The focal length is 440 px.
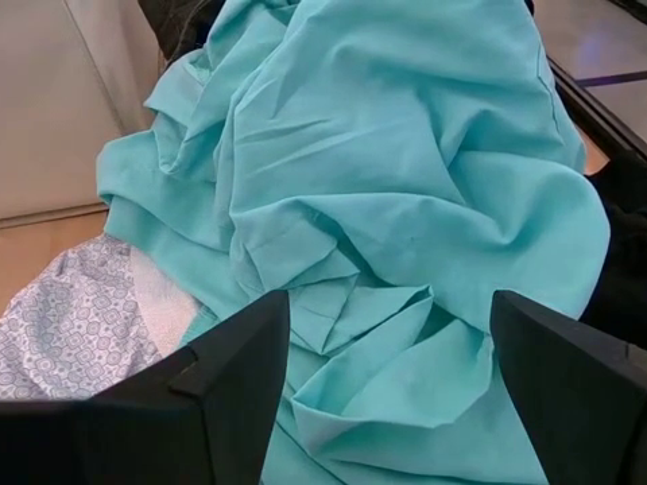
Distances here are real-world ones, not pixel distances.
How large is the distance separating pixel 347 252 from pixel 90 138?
226mm

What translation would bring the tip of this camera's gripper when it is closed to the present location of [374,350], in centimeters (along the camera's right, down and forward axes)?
(0.8, 3.3, 10.2)

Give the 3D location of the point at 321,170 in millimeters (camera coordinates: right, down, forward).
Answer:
(-1, -36, 218)

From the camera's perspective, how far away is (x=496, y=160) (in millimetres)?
216

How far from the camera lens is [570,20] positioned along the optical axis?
242.5 centimetres

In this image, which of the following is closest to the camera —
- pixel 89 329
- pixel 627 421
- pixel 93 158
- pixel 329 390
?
pixel 627 421

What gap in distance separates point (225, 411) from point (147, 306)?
8.23 inches

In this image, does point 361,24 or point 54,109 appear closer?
point 361,24

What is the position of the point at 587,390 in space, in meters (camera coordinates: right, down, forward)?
(0.043, 0.024, 0.068)

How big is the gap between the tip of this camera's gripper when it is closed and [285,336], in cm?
2.6

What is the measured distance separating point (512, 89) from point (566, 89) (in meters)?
0.360

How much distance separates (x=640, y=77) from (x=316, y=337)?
2.557 metres

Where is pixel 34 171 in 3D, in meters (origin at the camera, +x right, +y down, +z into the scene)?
(-0.218, -0.054, 0.343)

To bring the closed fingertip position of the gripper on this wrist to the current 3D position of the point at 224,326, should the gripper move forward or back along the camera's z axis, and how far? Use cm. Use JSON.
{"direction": "back", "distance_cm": 2.4}

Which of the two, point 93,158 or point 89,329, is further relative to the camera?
point 93,158

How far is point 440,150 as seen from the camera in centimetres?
21.8

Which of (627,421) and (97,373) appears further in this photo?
(97,373)

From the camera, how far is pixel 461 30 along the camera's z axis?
20.0 cm

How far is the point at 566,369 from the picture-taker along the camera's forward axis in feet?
0.240

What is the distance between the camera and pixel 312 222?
0.726ft

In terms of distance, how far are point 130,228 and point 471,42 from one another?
0.732 ft

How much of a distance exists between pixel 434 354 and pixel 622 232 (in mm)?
197

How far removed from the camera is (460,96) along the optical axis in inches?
8.38

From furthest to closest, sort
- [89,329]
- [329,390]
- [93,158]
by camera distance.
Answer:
[93,158] > [89,329] > [329,390]

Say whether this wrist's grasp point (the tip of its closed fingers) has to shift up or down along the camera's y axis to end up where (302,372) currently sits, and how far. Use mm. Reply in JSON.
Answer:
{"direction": "down", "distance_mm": 48}

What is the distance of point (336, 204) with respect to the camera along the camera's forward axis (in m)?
0.209

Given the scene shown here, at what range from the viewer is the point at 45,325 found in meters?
0.261
